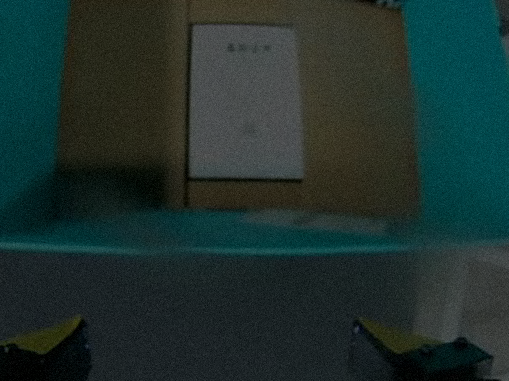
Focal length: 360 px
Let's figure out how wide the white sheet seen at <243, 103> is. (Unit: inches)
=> 4.4
